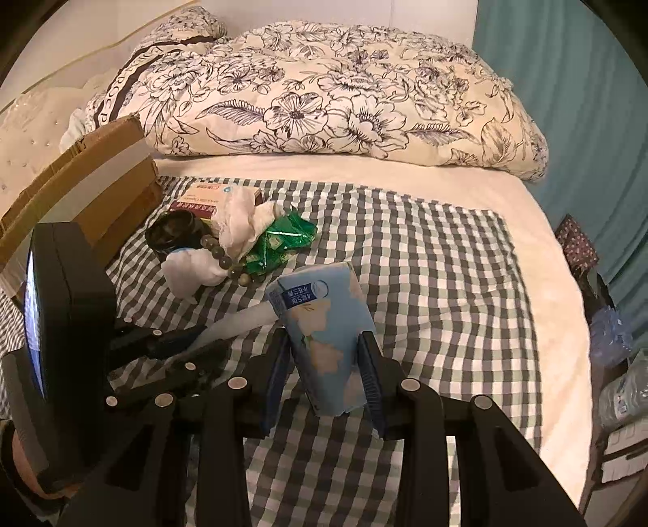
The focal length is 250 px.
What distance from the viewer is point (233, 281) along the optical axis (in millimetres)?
234

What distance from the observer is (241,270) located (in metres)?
0.207

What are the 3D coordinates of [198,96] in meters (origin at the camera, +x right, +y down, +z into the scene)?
(-0.230, -0.324, 0.333)

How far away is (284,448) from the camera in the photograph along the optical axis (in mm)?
140

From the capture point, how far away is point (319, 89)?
0.335m

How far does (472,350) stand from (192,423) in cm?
20.1

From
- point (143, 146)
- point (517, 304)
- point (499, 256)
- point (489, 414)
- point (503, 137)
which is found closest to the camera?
point (489, 414)

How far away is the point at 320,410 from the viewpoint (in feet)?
0.385

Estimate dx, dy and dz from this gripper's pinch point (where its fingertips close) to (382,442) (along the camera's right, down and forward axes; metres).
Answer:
(0.040, 0.082, 0.013)

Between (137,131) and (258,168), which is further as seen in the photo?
(258,168)

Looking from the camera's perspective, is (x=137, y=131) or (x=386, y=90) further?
(x=386, y=90)

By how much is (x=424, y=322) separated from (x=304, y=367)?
0.119 metres

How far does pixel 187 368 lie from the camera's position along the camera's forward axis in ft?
0.448

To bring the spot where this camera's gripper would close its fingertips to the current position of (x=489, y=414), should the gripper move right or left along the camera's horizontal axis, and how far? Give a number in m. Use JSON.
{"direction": "right", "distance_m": 0.050}

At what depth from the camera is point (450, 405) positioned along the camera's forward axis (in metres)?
0.068

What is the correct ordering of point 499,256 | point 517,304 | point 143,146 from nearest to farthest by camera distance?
point 517,304
point 499,256
point 143,146

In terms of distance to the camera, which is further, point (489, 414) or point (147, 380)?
point (147, 380)

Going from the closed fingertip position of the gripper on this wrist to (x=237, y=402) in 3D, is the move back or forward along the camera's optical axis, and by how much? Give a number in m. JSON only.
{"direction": "back", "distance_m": 0.061}

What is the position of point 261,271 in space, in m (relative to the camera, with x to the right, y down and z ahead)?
(-0.056, -0.001, 0.223)

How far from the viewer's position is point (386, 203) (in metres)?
0.284

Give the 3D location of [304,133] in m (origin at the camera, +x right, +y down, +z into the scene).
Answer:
(-0.030, -0.218, 0.352)

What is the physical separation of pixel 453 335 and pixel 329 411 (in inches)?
4.68

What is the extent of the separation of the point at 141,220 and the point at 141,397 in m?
0.294

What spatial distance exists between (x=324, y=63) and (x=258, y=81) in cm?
13.5

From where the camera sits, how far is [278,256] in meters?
0.236

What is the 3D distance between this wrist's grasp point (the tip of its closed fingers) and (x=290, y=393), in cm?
6.1

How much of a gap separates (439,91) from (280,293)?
1.480 feet
